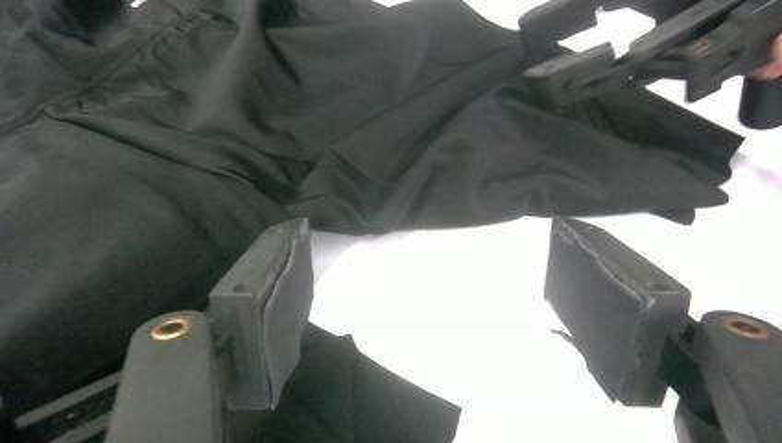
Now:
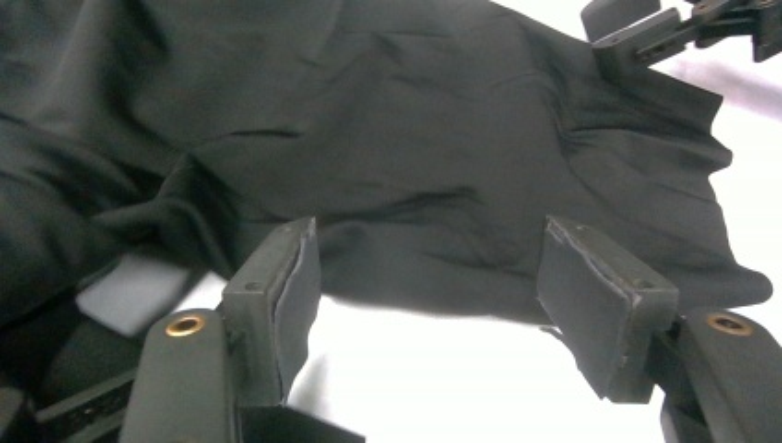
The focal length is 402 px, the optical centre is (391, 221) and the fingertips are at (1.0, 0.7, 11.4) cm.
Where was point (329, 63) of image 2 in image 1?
[418, 89]
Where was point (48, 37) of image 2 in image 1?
[202, 69]
